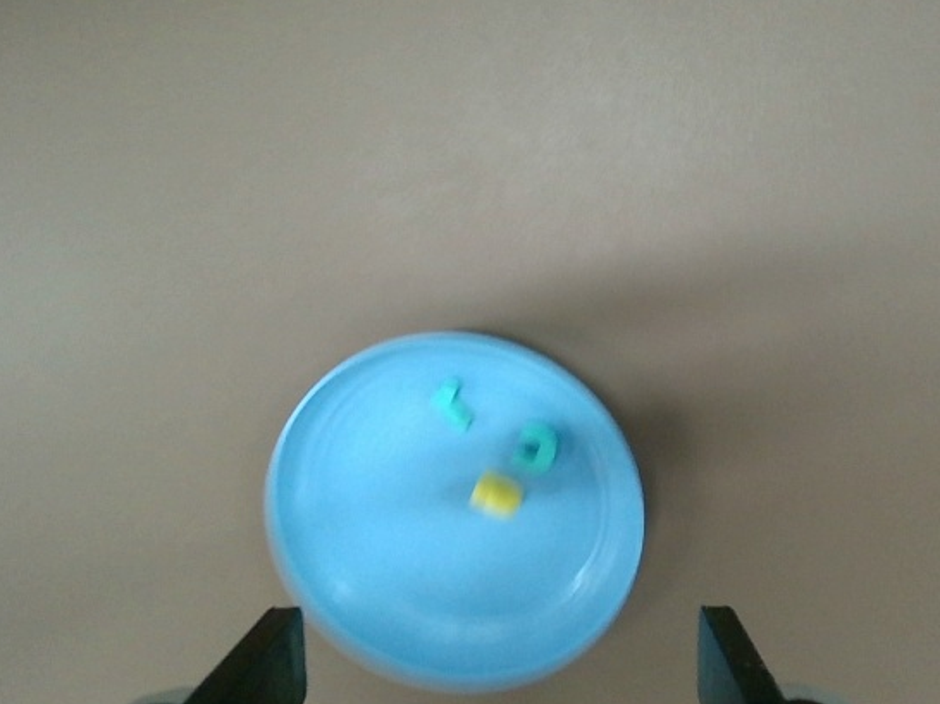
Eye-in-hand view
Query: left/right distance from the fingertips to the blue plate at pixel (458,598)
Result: Left: 3.9 centimetres.
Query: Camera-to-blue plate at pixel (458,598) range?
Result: 37.7 centimetres.
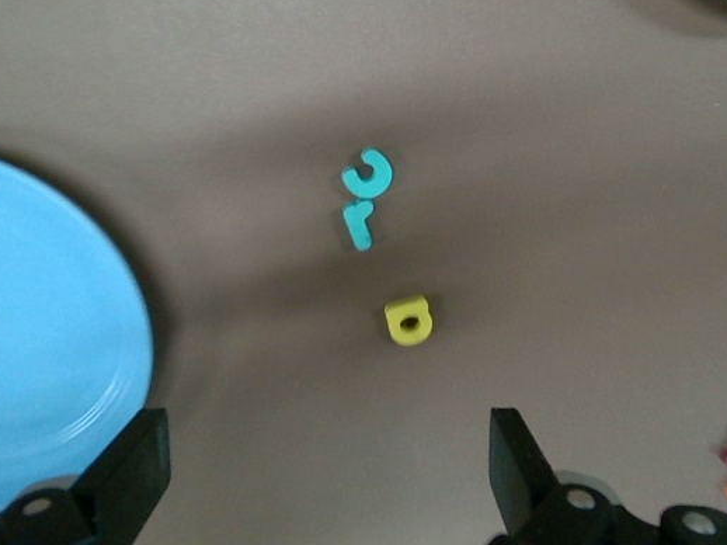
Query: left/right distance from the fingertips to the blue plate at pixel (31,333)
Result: Left: 16.3 centimetres.
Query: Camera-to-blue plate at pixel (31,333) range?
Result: 28.0 centimetres.
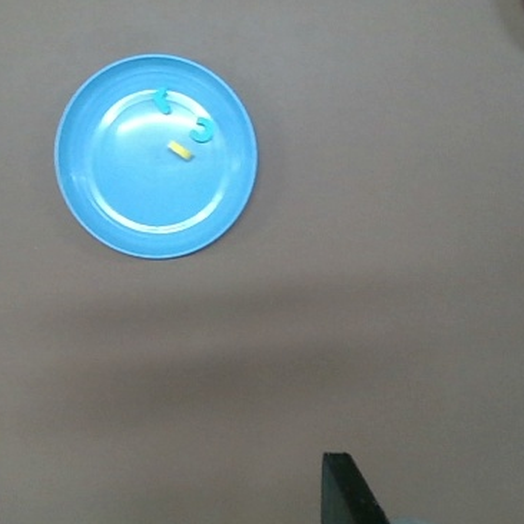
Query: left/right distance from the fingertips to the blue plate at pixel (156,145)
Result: Left: 2.9 centimetres.
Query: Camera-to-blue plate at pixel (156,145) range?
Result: 55.8 centimetres.
